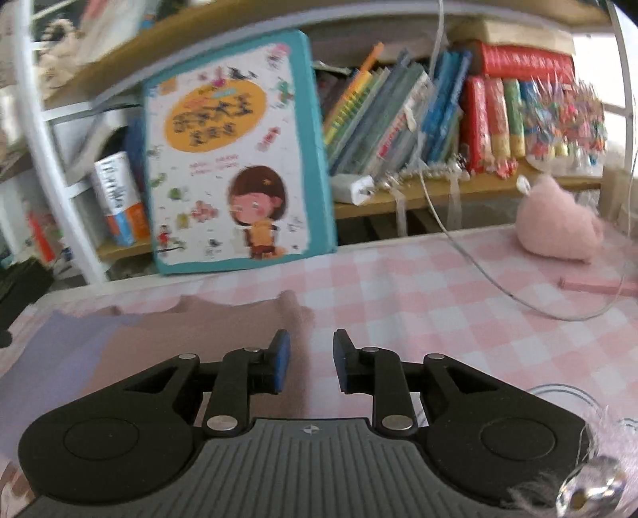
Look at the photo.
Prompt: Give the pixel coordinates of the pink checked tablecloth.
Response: x=419, y=302

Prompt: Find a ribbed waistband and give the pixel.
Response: not in this picture

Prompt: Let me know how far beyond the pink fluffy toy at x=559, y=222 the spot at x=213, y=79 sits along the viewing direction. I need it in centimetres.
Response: 9.7 cm

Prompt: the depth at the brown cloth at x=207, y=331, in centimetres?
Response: 23.6 cm

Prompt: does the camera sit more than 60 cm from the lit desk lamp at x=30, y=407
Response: not in the image

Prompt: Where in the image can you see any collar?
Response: not visible

